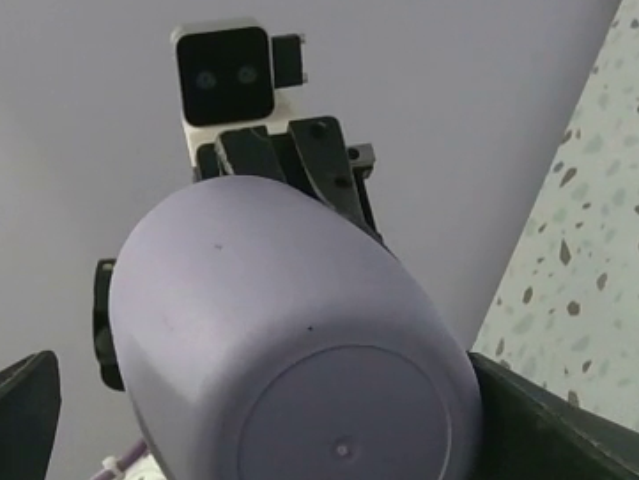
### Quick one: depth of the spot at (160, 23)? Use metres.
The depth is 0.703 m.

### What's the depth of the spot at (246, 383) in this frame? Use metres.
Roughly 0.106 m from the viewpoint.

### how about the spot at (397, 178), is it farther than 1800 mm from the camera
no

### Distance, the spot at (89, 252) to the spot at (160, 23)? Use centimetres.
roughly 24.5 cm

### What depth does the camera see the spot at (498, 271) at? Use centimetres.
I'd say 85.2 cm.

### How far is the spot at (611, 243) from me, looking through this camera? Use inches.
Somewhere near 26.6 in.

